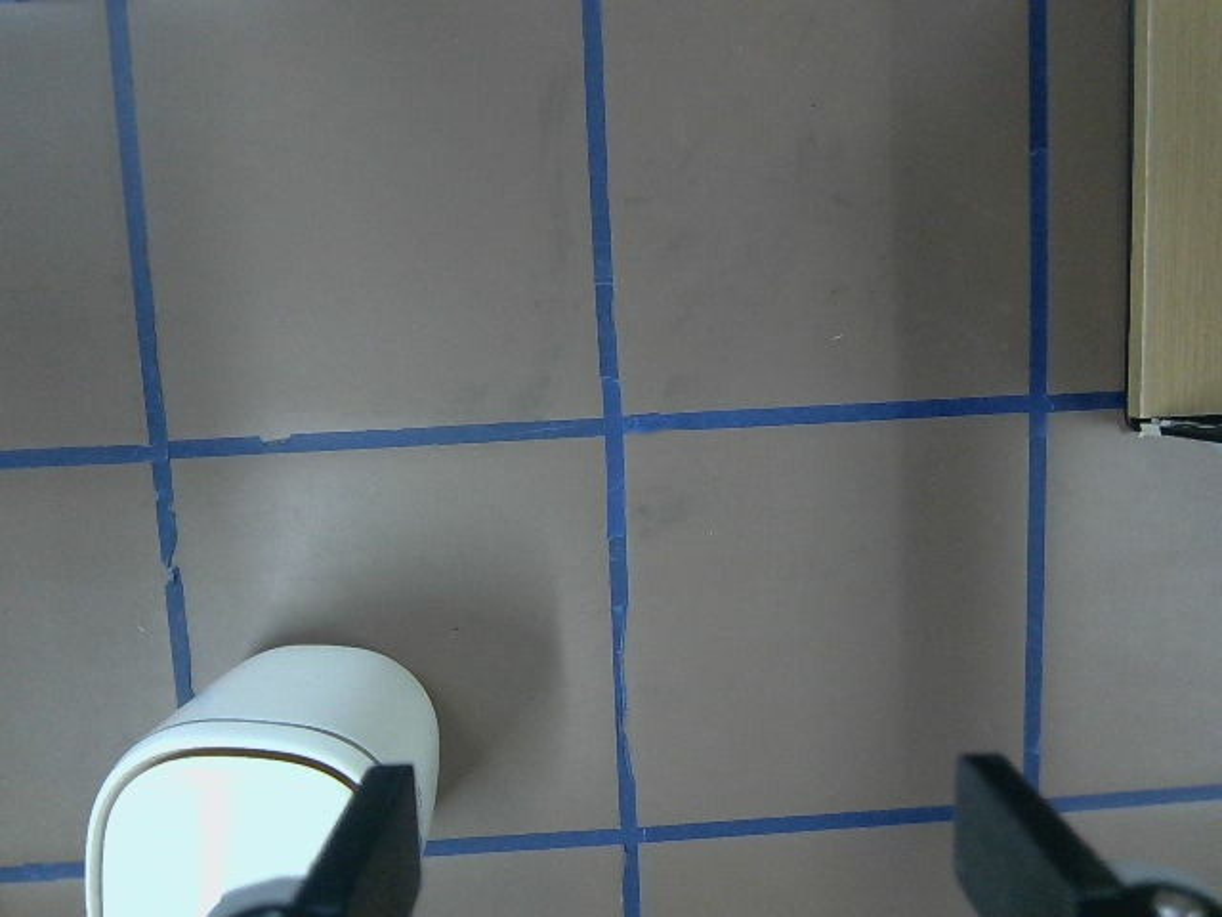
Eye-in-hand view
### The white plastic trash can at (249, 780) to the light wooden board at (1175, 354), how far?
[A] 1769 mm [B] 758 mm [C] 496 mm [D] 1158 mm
C

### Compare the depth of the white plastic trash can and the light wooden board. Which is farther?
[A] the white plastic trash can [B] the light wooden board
B

